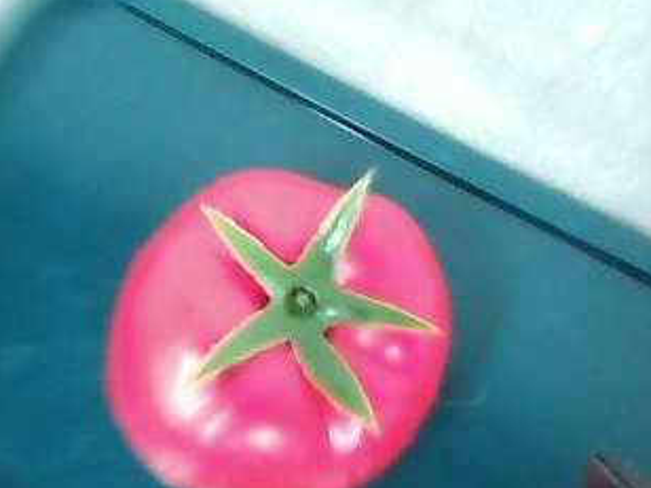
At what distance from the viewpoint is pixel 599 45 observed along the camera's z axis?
301 mm

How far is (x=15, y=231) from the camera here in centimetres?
27.4

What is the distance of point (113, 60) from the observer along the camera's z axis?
0.293 metres

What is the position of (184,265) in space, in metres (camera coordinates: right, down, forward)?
(-0.031, 0.005, 0.205)

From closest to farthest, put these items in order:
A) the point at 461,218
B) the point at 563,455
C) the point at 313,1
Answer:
the point at 563,455
the point at 461,218
the point at 313,1

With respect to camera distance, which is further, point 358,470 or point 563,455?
point 563,455

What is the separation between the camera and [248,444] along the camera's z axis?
201 mm

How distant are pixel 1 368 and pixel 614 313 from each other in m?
0.171

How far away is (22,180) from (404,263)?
5.07 inches

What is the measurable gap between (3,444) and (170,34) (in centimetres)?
13.4

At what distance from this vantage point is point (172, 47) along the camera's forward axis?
295mm

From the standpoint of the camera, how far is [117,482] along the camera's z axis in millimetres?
253

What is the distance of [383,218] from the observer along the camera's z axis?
0.717ft

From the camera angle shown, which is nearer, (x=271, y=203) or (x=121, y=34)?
(x=271, y=203)

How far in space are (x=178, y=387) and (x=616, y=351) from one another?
13.0cm

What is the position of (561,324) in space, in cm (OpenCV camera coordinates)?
(6.5, 2.2, 27.1)

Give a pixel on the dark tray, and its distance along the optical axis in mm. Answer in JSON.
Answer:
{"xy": [7, 286], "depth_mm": 269}

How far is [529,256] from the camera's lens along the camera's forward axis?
27.7 centimetres
